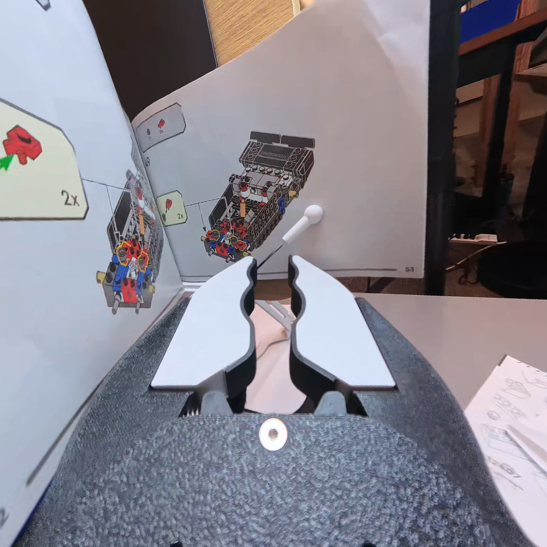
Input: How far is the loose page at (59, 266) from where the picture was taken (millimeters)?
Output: About 86 mm
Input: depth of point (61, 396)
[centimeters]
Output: About 7.6 cm
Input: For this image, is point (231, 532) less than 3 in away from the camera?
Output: Yep
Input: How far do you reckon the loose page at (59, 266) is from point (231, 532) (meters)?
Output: About 0.098 m
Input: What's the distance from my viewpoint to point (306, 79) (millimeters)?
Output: About 107 mm
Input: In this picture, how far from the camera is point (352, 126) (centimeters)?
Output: About 10.4 cm
